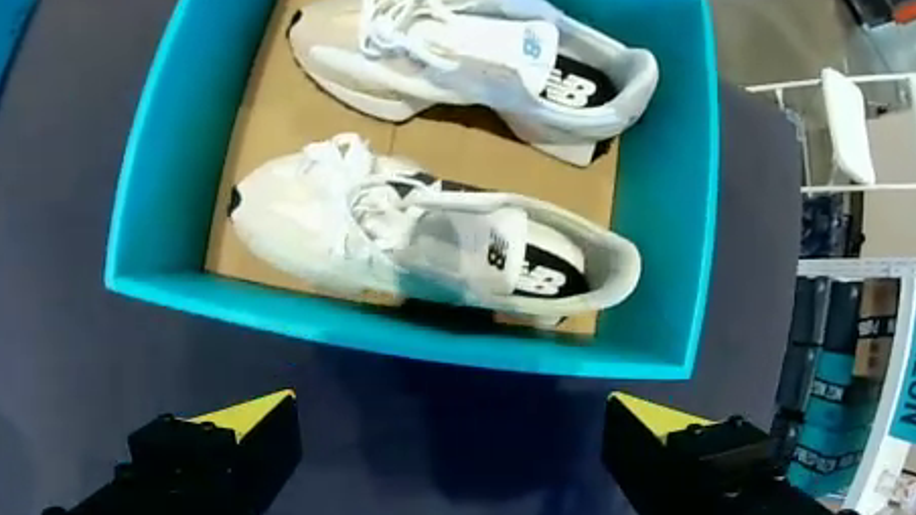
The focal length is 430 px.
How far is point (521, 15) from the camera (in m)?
0.275
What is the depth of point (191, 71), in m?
0.234
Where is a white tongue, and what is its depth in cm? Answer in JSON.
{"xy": [463, 248], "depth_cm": 25.5}
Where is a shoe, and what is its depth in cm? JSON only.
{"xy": [392, 51], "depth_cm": 27.2}
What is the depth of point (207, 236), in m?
0.324
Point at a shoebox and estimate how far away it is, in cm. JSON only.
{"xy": [225, 106], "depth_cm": 30.5}
